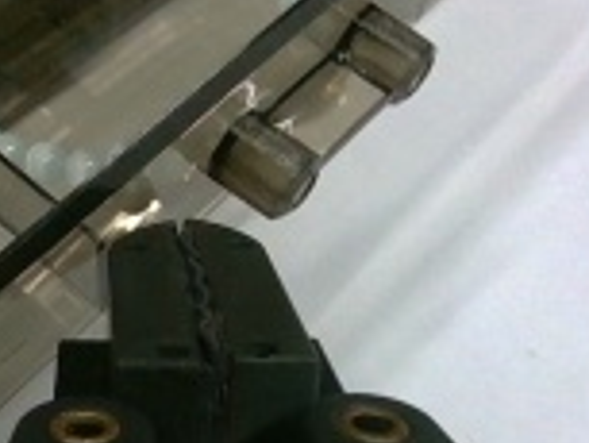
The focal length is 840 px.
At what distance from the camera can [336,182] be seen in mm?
168

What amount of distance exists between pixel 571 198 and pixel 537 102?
0.024 meters

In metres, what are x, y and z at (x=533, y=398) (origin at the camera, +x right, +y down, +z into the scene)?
(0.038, 0.030, 0.149)

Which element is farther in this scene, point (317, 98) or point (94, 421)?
point (317, 98)

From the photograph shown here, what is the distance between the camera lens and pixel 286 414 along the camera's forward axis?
2.96 inches

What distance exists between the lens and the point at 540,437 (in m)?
0.145

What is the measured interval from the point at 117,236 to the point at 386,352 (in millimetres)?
70

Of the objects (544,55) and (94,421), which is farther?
(544,55)

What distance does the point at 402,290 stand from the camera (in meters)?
0.157

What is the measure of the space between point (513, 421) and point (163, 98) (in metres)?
0.090

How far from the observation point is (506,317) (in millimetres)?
157

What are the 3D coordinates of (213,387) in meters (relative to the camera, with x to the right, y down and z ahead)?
(-0.007, 0.015, 0.073)

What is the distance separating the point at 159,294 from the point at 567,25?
0.145 metres

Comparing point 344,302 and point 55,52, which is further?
point 55,52

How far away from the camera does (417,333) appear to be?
15.3cm

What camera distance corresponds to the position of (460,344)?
0.501 feet

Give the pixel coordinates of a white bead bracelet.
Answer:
(105,1)

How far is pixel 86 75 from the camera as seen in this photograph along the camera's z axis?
0.572 feet
